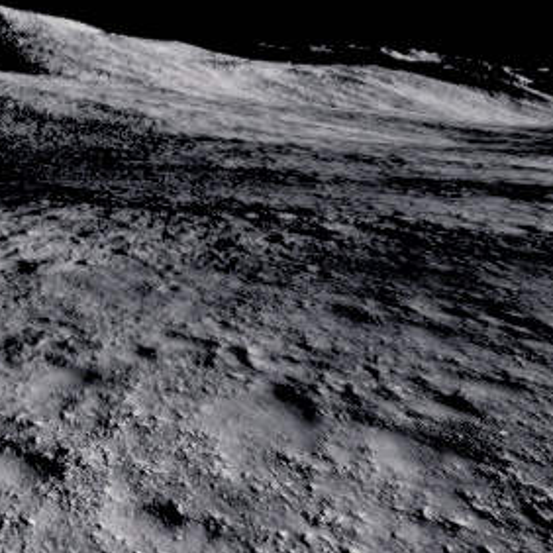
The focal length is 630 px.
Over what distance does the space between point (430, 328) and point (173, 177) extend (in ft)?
108

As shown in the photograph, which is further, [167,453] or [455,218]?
[455,218]

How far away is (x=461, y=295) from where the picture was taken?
12839 millimetres

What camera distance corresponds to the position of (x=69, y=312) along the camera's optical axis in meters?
10.5

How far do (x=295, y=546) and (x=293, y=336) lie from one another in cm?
534

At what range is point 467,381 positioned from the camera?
850 cm

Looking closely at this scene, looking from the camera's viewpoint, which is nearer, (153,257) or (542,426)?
(542,426)

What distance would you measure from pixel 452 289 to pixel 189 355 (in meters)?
6.59

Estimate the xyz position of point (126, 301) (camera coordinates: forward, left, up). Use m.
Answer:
(11.54, 2.86, -0.46)

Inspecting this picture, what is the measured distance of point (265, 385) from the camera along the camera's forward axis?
7952mm

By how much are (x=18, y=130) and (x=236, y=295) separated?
240ft

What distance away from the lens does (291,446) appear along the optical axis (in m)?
6.41

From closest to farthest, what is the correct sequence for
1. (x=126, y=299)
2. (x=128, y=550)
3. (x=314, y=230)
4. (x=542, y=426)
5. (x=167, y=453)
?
(x=128, y=550) < (x=167, y=453) < (x=542, y=426) < (x=126, y=299) < (x=314, y=230)

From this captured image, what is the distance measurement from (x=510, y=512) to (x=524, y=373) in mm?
3600

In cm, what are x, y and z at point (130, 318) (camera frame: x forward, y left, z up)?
(1042, 251, -72)

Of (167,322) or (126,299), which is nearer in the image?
(167,322)

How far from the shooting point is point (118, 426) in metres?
6.50

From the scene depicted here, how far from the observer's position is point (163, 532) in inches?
190

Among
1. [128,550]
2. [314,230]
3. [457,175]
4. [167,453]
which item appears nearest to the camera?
[128,550]

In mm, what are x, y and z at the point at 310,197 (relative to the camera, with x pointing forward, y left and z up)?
(31302, -1532, 3911)

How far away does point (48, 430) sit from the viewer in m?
6.24

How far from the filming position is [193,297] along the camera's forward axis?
39.9ft

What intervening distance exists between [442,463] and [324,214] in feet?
62.2
